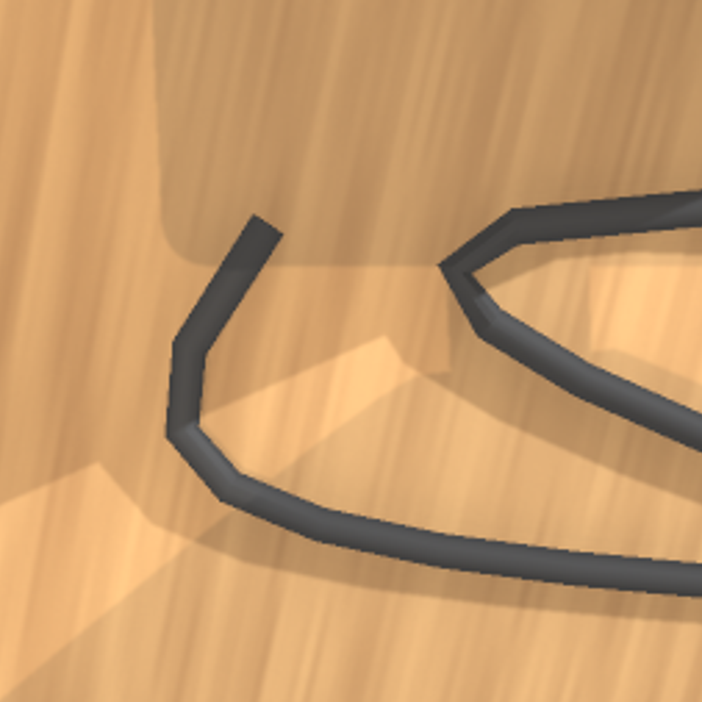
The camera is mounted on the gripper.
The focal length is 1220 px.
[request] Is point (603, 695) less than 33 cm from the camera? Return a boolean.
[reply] True
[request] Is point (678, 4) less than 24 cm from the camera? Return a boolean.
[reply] True
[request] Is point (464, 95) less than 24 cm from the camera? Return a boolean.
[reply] True
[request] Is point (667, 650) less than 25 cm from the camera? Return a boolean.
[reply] True
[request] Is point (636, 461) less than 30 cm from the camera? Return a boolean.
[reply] True
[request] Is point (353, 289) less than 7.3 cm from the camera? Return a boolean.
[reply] False
